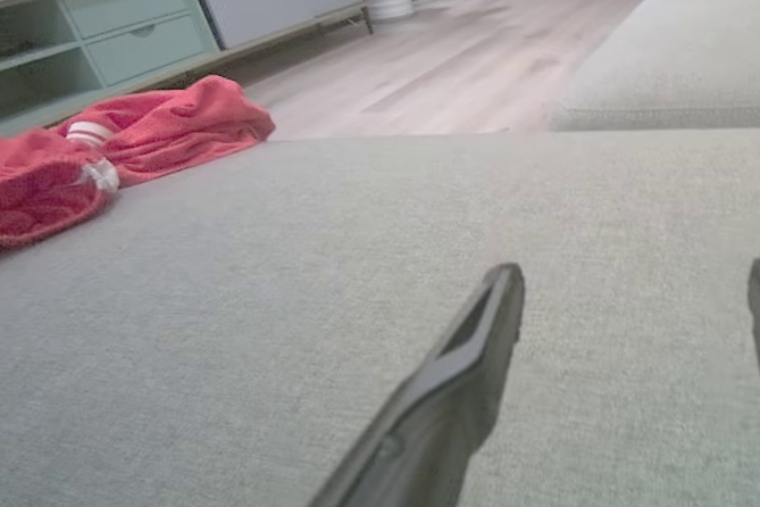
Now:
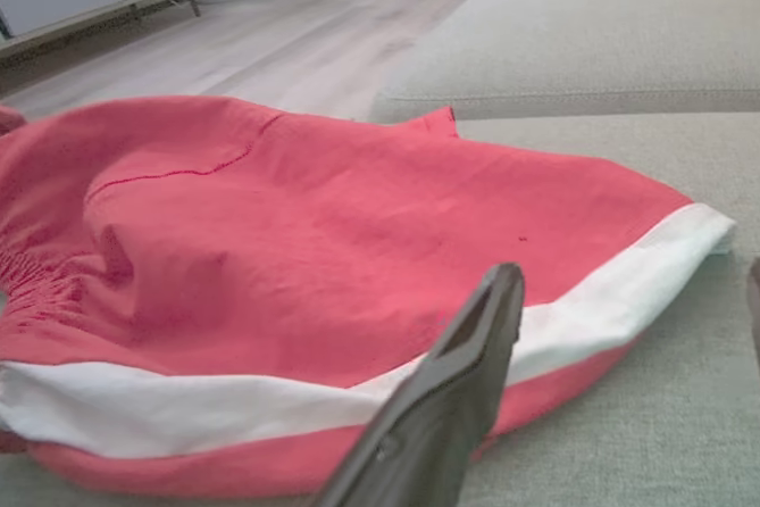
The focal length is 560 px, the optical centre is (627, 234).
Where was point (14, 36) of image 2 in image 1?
[227, 49]
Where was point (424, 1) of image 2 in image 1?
[567, 20]
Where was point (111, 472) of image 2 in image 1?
hidden
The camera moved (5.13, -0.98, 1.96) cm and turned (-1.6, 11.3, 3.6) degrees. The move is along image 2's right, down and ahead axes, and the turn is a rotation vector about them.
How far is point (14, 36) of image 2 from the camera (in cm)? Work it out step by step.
Same point in image 1: (227, 49)
Lens distortion: too large to triangulate
Estimated depth ~ 174.7 cm
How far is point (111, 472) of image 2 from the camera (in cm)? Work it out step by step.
Same point in image 1: hidden, so can't triangulate
Estimated depth ~ 15.4 cm
